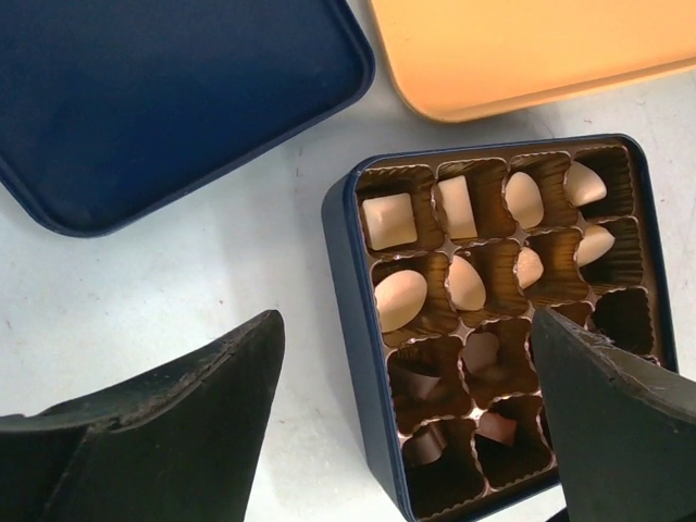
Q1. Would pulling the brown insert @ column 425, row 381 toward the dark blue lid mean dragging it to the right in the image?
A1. no

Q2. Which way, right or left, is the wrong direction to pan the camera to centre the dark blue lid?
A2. right

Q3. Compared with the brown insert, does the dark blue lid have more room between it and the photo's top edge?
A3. no

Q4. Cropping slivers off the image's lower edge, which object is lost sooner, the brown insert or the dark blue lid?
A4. the brown insert

